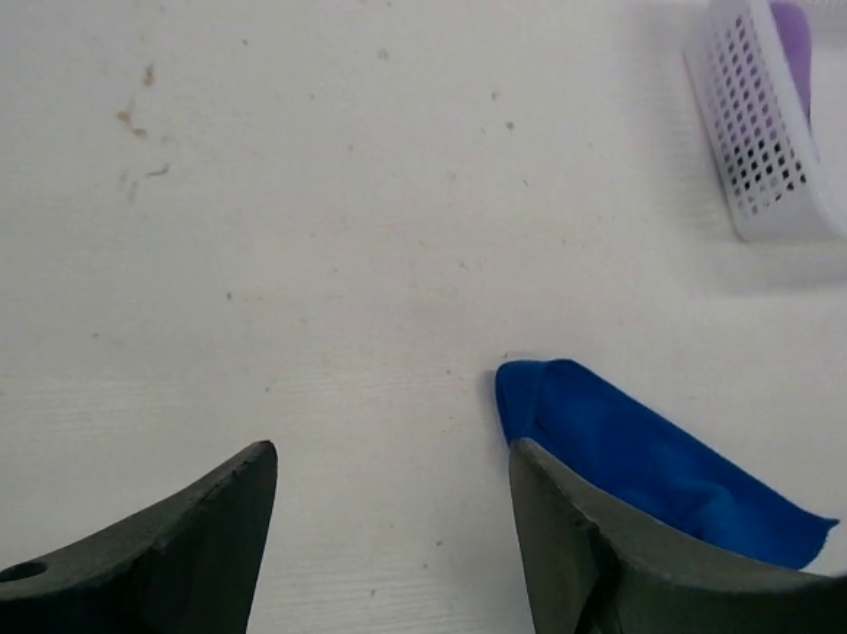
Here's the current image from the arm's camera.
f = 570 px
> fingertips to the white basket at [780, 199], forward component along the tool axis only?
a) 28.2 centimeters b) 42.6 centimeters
a
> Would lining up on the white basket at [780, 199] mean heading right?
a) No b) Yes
b
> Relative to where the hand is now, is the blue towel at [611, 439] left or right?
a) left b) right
b
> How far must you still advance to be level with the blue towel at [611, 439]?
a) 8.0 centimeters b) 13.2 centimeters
b
